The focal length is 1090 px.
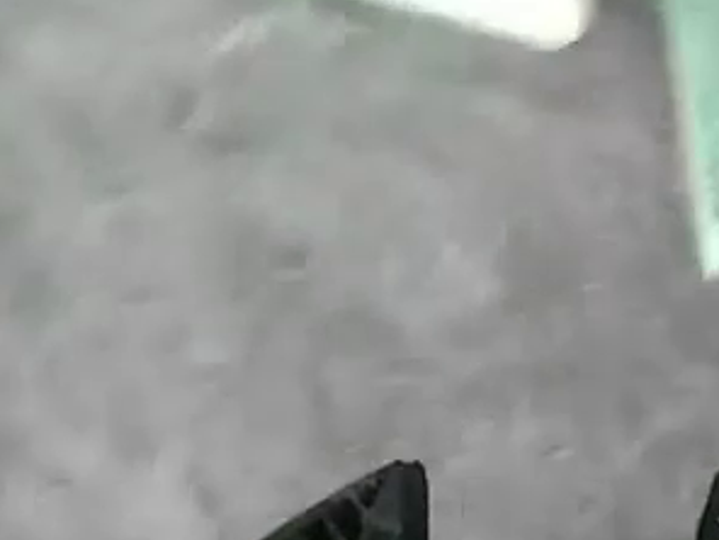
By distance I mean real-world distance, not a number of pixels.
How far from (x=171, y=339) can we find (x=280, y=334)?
21 mm

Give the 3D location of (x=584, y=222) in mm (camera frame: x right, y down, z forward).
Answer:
(41, -9, 196)

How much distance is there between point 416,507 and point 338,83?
0.314ft

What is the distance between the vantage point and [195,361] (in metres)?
0.216

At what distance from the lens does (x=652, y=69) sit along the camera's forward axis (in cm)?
18.8

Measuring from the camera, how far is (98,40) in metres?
0.205

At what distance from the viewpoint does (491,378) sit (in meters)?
0.206

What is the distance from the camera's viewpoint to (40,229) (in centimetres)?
21.6

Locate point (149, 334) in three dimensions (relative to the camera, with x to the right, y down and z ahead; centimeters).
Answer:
(-3.9, 1.2, 21.7)

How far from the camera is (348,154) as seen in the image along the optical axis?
7.93 inches

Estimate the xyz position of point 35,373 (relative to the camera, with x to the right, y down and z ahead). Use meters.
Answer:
(-0.062, 0.020, 0.223)

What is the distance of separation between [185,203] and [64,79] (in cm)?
3.0

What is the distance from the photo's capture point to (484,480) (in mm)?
211

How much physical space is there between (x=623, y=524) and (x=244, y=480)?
7.5 centimetres

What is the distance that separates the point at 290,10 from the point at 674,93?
0.069 meters

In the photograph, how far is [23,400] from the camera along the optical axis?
0.737 feet

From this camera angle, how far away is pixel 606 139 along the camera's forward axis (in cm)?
19.2

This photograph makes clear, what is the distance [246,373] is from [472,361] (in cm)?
4.4
